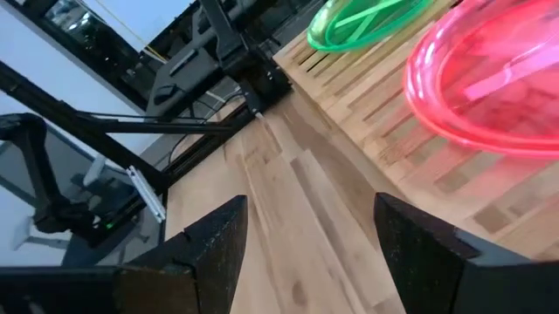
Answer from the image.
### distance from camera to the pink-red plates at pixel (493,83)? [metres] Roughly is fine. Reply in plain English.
The pink-red plates at pixel (493,83) sits 0.16 metres from the camera.

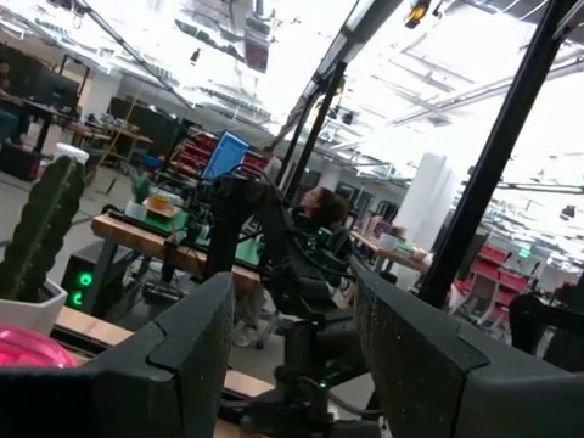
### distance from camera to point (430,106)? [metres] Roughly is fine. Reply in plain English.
Point (430,106) sits 4.98 metres from the camera.

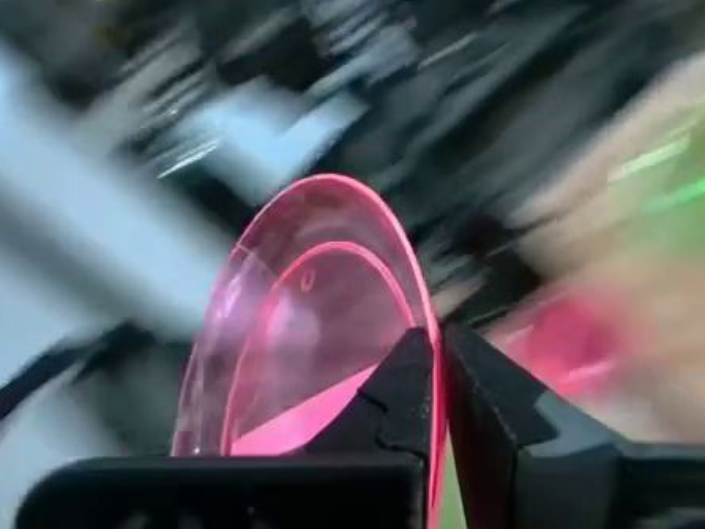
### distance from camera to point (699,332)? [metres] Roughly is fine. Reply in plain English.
Point (699,332) sits 0.21 metres from the camera.

